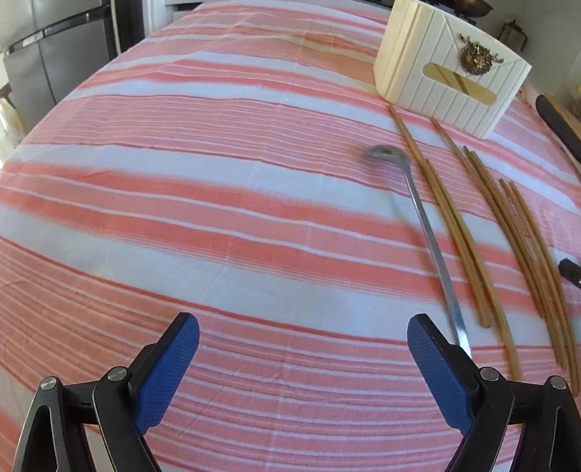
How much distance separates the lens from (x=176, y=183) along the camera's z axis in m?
0.170

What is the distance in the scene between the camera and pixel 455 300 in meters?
0.145

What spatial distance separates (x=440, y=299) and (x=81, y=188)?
0.257 meters

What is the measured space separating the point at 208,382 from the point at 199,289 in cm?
4.8

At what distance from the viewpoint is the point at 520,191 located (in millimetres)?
229

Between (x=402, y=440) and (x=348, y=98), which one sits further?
(x=348, y=98)

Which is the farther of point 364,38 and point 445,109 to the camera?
point 364,38

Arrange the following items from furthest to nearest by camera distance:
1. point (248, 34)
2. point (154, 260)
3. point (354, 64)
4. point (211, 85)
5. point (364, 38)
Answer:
point (364, 38) > point (248, 34) > point (354, 64) > point (211, 85) > point (154, 260)

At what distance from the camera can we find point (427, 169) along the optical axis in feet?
0.675

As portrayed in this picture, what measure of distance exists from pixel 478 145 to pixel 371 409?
301mm

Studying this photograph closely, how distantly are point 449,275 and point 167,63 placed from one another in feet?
1.210

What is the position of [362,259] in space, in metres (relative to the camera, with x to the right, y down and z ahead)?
(0.041, 0.014, 0.156)

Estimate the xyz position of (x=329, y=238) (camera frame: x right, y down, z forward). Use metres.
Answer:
(0.023, 0.001, 0.161)

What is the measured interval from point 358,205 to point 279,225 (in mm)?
56

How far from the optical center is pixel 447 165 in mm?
221

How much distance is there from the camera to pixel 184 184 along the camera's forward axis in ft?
0.560

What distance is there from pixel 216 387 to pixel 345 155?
179 mm

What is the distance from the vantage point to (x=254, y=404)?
0.107 meters

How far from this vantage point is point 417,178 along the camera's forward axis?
0.203 metres

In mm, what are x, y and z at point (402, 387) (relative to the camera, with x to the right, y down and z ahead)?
(56, 77, 116)

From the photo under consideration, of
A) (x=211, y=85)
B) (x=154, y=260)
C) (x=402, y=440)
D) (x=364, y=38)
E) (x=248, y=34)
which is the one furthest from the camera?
(x=364, y=38)

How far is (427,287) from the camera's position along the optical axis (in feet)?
0.493

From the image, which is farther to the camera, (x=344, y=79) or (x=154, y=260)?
(x=344, y=79)
